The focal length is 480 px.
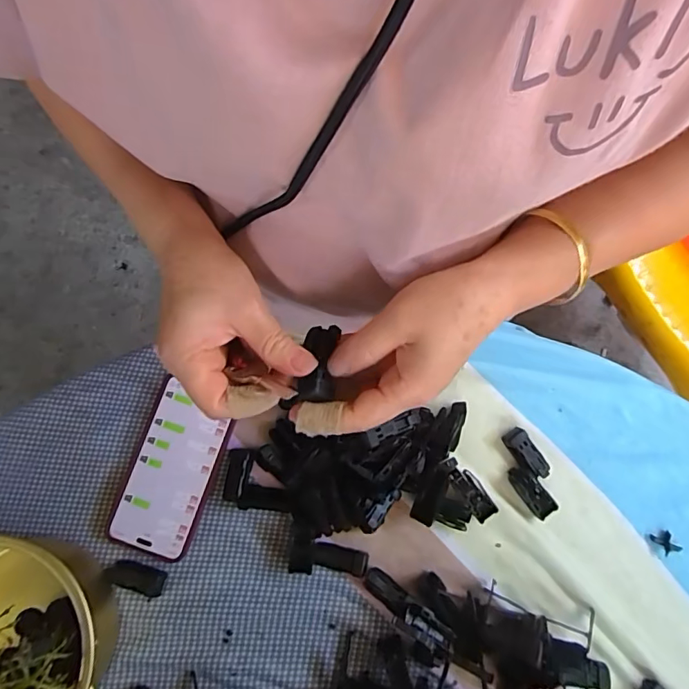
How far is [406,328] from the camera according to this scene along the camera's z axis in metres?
0.25

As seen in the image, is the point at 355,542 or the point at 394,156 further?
the point at 355,542

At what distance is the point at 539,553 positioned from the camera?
43.1 cm

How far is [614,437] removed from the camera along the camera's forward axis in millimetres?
450

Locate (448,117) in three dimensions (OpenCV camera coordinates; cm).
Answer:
(3.6, -7.9, 16.8)

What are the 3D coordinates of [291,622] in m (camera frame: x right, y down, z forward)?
(-0.047, 0.245, 0.426)

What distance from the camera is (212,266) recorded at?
0.870 ft

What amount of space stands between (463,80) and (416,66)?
0.02 metres

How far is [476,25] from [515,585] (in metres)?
0.43

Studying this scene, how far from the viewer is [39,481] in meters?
0.47

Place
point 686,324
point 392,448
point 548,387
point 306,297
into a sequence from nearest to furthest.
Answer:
point 306,297 < point 392,448 < point 548,387 < point 686,324

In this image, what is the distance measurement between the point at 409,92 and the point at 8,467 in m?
0.50

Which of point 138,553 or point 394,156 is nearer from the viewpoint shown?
point 394,156

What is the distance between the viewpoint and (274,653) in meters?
0.42

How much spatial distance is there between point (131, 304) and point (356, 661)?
117.3cm

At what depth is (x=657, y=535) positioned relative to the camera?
0.43 m

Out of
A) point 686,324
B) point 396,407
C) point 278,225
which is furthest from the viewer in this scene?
point 686,324

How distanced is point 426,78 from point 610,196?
0.511 ft

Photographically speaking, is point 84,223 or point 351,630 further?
point 84,223

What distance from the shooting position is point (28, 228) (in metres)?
1.43

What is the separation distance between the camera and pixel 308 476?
1.367 feet

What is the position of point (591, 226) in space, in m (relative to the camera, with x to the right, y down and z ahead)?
(0.138, -0.066, 0.269)

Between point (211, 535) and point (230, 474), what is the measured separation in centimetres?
5.7
